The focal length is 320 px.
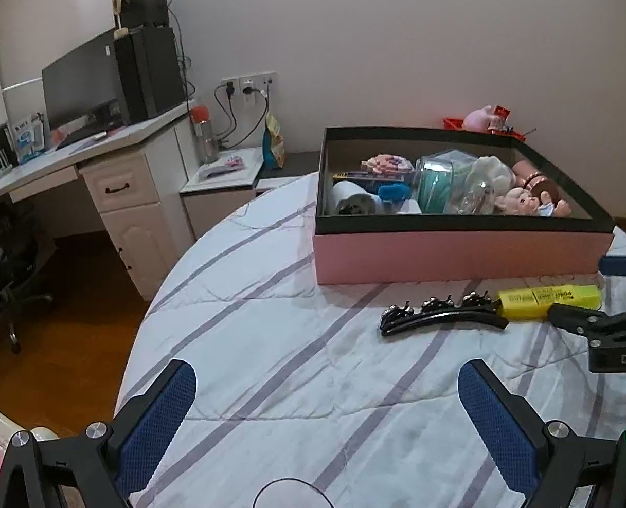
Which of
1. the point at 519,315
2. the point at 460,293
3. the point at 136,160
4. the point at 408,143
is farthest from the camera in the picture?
the point at 136,160

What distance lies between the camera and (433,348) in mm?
184

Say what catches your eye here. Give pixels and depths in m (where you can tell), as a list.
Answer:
- striped cloth (281, 395): 0.168 m
- pink box (461, 256): 0.221 m
- monitor (80, 82)
- clear jar (440, 184)
- desk (75, 159): 0.848 m

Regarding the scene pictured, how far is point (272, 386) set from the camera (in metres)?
0.173

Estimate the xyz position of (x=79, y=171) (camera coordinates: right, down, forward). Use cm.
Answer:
(-83.5, -30.6, 88.1)

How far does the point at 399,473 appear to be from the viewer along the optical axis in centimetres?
12.4

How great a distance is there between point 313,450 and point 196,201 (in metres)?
1.129

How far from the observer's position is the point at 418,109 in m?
1.247

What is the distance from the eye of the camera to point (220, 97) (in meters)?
1.238

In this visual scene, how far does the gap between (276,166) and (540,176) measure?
107.3 cm

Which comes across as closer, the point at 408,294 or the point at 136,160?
the point at 408,294

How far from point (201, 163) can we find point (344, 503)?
1.383 metres

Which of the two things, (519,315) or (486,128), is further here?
(486,128)

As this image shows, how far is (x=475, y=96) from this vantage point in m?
1.176

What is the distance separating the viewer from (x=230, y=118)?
1.292 meters

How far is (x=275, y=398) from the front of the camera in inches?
6.54

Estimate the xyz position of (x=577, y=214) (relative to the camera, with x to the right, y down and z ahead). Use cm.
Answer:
(27.4, -4.6, 24.4)

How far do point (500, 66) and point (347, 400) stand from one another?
5.072 feet
